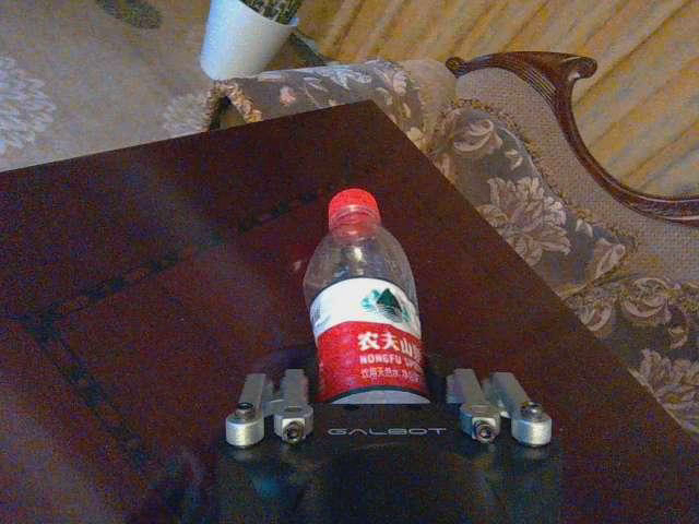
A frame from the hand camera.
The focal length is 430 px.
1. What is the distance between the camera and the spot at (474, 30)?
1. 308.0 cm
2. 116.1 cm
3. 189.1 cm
3
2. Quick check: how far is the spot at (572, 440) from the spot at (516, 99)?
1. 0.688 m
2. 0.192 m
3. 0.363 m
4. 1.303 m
4
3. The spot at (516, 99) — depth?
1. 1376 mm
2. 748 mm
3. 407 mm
1
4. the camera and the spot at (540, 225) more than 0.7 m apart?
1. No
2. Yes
2
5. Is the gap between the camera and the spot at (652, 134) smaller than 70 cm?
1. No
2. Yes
1
